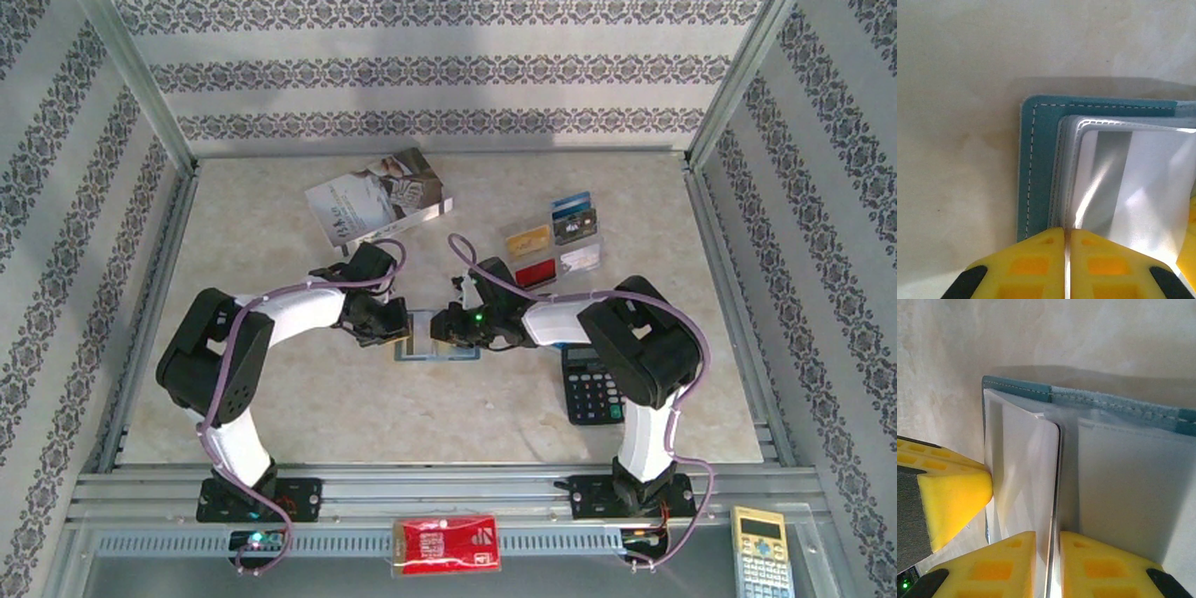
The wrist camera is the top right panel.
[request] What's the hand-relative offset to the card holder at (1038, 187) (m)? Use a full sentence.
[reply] Expressed in the hand's own frame, the displacement to the card holder at (1038, 187) is 0.011 metres to the left, 0.022 metres up and 0.003 metres forward.
